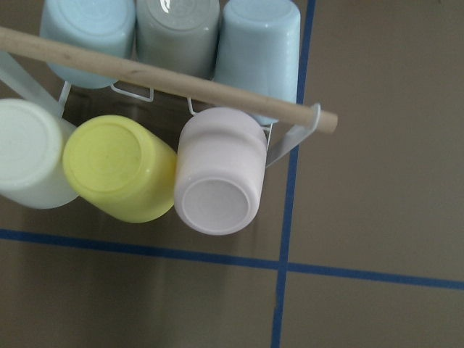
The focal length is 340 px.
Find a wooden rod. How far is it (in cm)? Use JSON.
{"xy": [31, 46], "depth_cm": 19.5}
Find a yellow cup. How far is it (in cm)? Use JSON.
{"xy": [119, 167], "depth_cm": 20.6}
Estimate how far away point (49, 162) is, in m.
0.206
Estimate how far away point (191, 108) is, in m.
0.376
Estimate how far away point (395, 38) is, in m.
0.434
